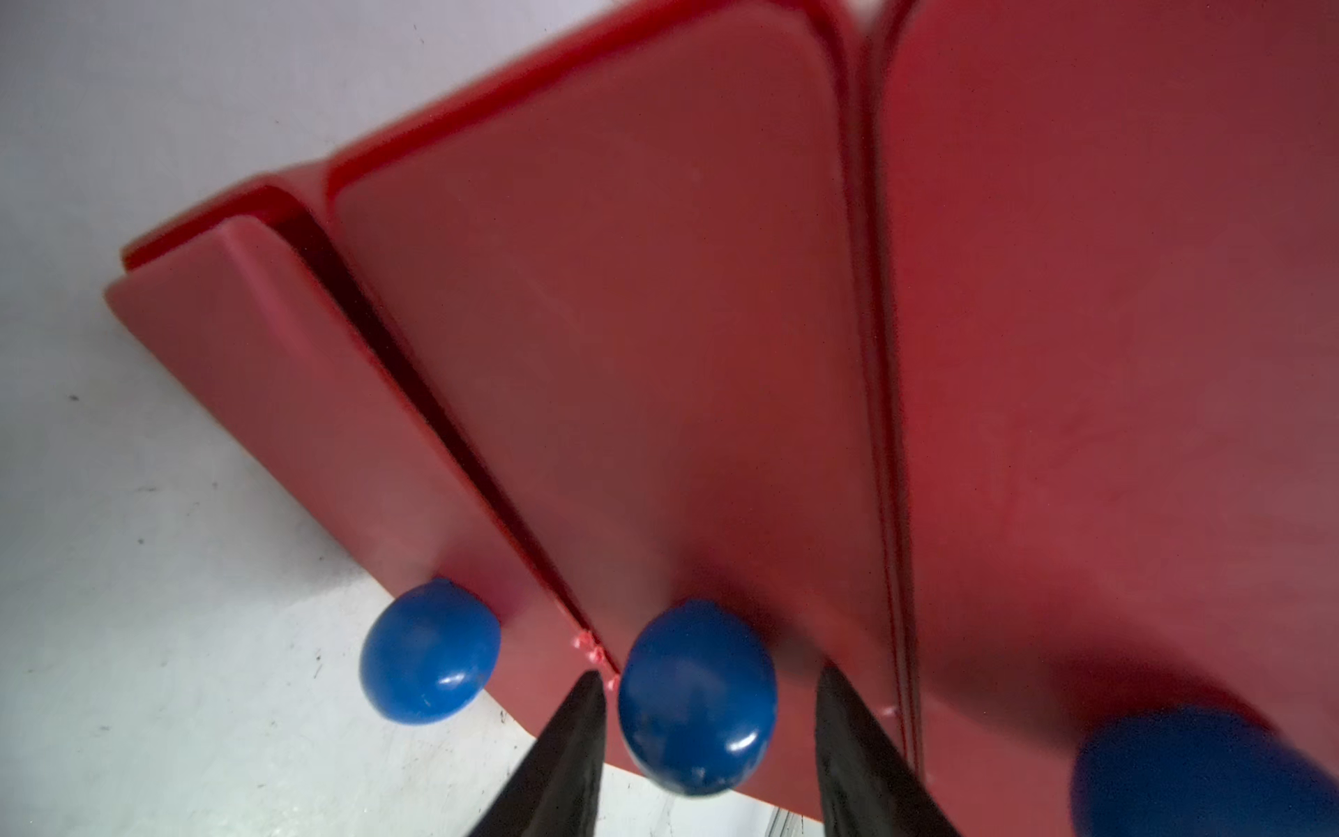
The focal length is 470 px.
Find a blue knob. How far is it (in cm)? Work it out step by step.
Location: (434, 637)
Edges: (384, 611), (472, 699)
Apparent size = sqrt((472 - 384)^2 + (699 - 611)^2) = 124 px
Real size: about 2.9 cm
Depth = focal length * real size / apparent size = 470 * 2.9 / 124 = 11.0 cm
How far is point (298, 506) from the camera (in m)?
0.127
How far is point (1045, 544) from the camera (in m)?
0.058
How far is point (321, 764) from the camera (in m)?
0.130
